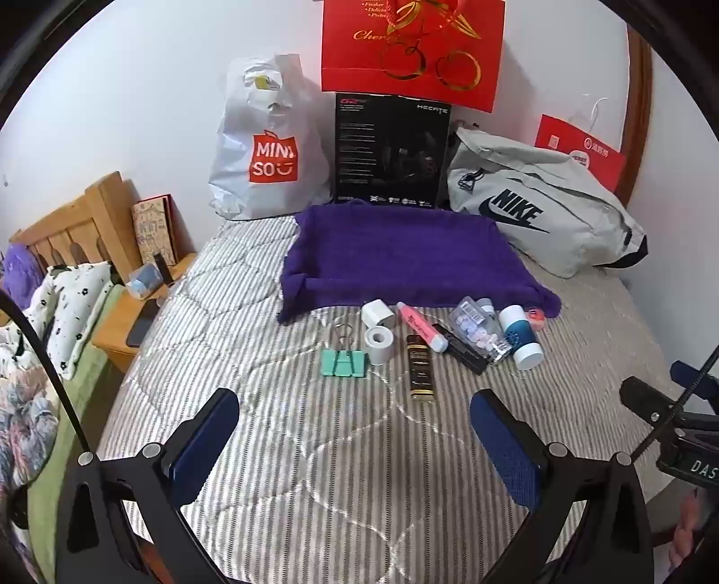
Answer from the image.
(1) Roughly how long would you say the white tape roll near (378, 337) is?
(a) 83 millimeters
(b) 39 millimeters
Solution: (b)
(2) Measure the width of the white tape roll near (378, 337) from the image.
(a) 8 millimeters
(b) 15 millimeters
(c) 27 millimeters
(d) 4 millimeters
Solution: (c)
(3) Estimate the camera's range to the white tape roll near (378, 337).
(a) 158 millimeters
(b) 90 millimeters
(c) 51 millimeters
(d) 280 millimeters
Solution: (d)
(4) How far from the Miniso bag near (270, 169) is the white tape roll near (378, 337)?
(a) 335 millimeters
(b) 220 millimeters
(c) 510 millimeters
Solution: (a)
